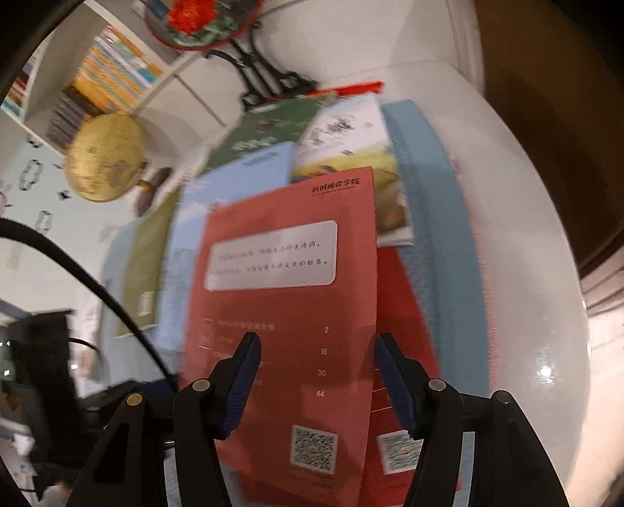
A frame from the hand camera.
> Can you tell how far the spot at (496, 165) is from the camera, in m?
approx. 0.153 m
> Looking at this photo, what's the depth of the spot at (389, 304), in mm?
approx. 145 mm
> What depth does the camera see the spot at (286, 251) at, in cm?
approx. 15.7 cm
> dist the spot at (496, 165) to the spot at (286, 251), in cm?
approx. 20.0 cm
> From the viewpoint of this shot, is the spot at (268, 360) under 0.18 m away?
yes
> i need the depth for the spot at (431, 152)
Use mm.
approx. 173 mm
